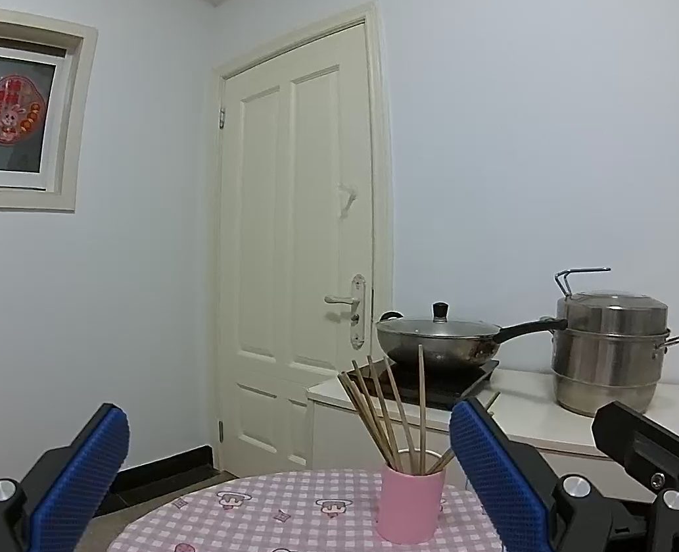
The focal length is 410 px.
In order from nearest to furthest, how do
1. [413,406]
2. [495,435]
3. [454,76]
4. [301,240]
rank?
[495,435] → [413,406] → [454,76] → [301,240]

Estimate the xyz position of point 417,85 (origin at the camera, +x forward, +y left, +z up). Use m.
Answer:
(1.242, -0.274, 0.633)

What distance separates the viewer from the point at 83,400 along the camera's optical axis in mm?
1372

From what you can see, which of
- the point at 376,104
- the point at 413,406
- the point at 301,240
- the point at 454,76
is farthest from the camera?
the point at 301,240

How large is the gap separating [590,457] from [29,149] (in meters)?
1.983

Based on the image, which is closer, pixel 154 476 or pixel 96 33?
pixel 96 33

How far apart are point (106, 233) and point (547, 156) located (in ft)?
5.311

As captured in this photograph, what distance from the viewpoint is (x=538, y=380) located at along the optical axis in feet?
3.146

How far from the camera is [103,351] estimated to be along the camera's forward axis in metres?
1.456

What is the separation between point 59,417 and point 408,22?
2016 millimetres

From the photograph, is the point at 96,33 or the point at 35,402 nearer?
the point at 35,402

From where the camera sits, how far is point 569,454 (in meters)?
0.563

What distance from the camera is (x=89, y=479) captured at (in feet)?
0.248

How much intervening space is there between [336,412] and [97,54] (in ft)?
5.641

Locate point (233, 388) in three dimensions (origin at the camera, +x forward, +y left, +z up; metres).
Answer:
(1.776, 0.482, -0.516)

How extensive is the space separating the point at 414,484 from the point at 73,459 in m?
0.435

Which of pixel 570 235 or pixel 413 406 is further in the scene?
pixel 570 235

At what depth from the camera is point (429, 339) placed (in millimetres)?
843

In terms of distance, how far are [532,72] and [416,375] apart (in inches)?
36.94

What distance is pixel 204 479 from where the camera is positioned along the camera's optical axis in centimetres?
172.3

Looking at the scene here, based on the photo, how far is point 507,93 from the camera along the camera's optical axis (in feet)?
3.517

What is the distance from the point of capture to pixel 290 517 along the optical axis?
1.609ft

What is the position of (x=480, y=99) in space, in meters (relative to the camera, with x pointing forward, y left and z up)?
(1.123, -0.445, 0.538)
